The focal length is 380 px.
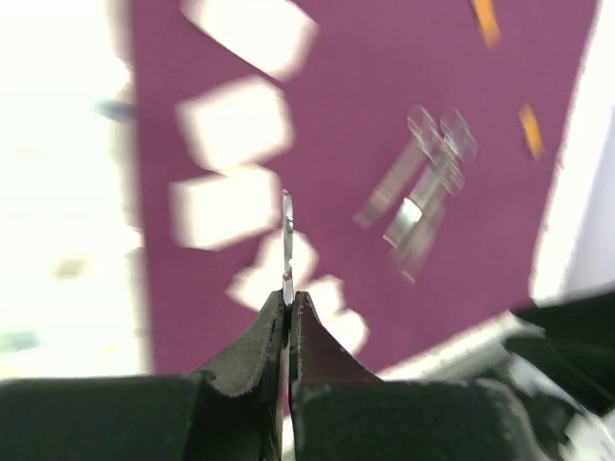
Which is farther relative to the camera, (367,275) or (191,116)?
(367,275)

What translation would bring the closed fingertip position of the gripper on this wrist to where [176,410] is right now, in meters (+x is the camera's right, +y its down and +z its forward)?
(-0.004, -0.009, -0.116)

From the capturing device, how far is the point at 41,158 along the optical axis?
0.210 metres

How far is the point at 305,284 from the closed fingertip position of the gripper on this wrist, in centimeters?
20.0

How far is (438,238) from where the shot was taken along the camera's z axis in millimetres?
451

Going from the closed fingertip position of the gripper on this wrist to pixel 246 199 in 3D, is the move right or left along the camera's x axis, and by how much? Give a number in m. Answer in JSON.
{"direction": "left", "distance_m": 0.043}

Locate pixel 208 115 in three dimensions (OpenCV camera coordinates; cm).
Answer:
(-7.1, -7.9, 25.1)

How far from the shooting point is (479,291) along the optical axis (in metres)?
0.551

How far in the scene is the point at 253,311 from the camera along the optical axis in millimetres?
321

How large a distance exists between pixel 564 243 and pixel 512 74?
0.402m

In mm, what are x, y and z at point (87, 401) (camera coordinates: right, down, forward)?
(-20, 15, 32)

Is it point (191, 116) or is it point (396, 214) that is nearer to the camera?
point (191, 116)

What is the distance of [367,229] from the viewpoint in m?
0.375

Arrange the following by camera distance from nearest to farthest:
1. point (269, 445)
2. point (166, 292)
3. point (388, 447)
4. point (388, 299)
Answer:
point (388, 447), point (269, 445), point (166, 292), point (388, 299)

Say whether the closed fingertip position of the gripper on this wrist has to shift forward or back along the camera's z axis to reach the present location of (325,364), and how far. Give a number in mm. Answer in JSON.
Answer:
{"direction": "back", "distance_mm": 69}

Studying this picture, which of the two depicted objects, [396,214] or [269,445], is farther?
[396,214]

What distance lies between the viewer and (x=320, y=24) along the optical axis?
282 mm

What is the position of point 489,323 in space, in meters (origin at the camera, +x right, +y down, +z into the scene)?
(0.286, 0.146, 0.606)

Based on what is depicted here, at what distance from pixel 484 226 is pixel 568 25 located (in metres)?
0.282

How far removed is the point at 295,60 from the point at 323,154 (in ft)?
0.252

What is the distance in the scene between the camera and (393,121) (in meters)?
0.354

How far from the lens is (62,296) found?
236 mm

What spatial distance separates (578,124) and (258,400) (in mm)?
719

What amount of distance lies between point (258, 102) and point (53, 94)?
0.122 meters

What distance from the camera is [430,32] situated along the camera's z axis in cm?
34.9

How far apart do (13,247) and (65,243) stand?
0.025 meters

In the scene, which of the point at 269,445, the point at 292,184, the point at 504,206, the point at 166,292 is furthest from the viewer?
the point at 504,206
